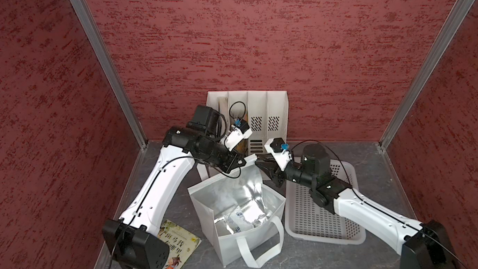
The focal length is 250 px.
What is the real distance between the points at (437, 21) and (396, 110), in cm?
37.1
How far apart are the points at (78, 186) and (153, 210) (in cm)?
51.0
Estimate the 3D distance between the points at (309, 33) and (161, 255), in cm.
81.9
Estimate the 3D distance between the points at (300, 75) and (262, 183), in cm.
48.6
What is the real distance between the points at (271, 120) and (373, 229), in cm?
73.1
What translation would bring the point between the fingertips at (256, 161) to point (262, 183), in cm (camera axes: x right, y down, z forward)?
1.7, 6.7, -1.7
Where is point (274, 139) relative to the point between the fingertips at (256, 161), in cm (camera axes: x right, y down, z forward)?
4.5, -5.6, -10.8
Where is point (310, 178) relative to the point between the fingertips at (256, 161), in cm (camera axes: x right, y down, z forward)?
14.1, 4.6, -10.8
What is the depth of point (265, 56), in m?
0.932
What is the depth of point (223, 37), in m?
0.877
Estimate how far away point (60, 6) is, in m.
0.738
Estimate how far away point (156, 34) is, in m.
0.876
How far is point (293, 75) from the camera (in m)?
0.989
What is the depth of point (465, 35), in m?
0.804
